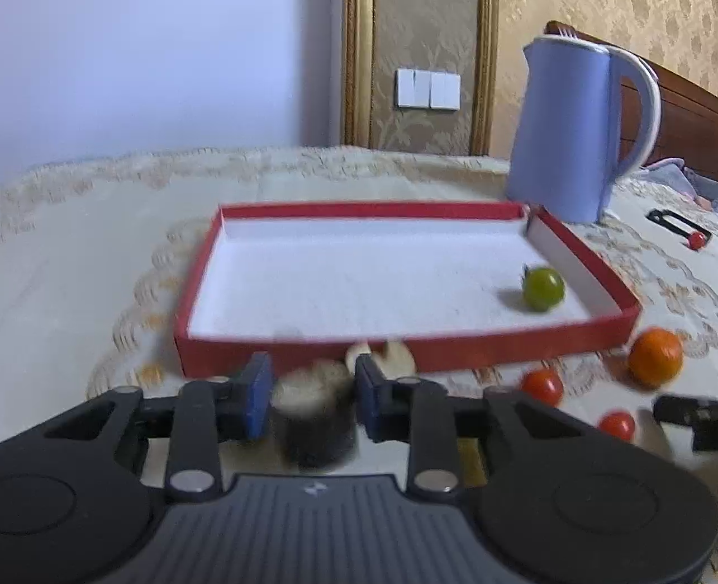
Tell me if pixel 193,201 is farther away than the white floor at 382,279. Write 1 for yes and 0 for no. 1
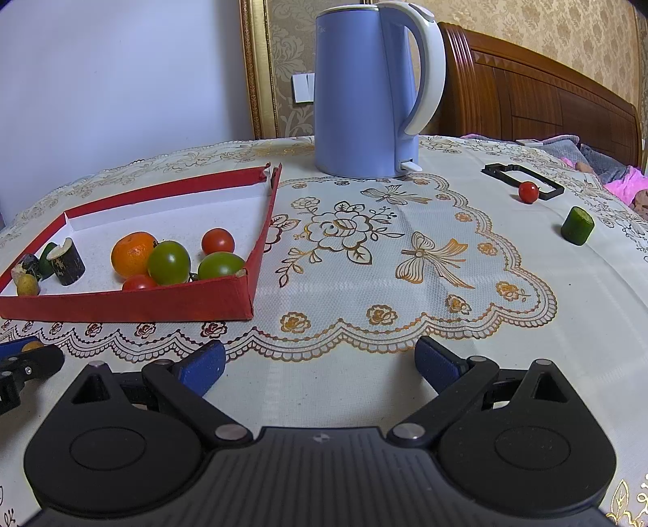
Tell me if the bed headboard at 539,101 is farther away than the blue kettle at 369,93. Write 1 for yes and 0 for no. 1
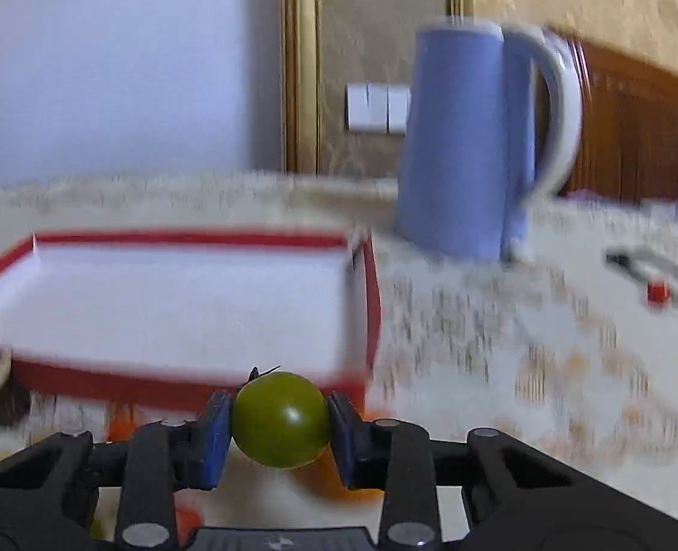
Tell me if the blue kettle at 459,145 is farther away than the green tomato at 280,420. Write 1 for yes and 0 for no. 1
